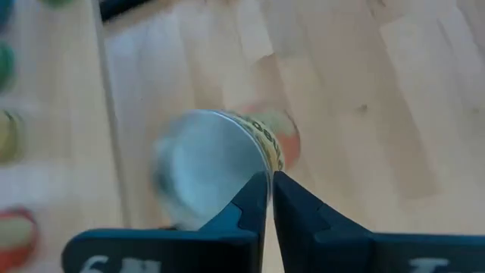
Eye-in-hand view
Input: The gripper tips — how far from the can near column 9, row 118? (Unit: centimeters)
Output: 32.7
